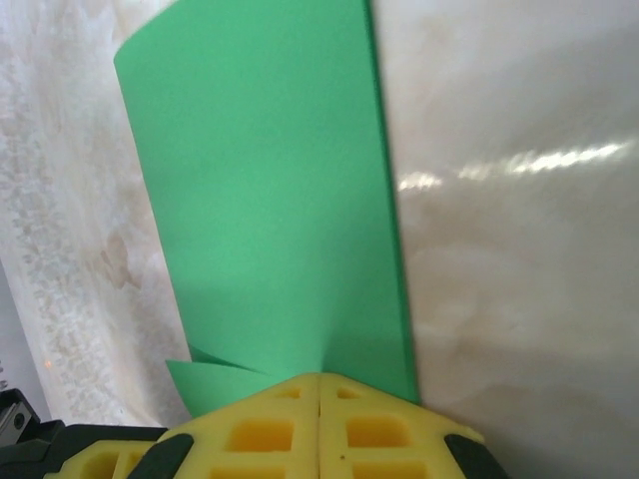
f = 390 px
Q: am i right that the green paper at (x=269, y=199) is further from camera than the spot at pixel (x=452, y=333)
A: Yes
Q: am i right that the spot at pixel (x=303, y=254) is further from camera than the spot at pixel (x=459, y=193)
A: Yes
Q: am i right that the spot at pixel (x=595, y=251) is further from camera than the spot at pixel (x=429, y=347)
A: No
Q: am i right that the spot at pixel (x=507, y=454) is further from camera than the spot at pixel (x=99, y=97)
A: No
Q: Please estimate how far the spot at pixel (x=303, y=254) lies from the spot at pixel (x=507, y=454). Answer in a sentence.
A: A straight line from the spot at pixel (x=303, y=254) to the spot at pixel (x=507, y=454) would be 5.4 centimetres long.
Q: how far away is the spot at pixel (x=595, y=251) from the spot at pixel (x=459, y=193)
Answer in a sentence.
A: The spot at pixel (x=459, y=193) and the spot at pixel (x=595, y=251) sit about 1.9 centimetres from each other.
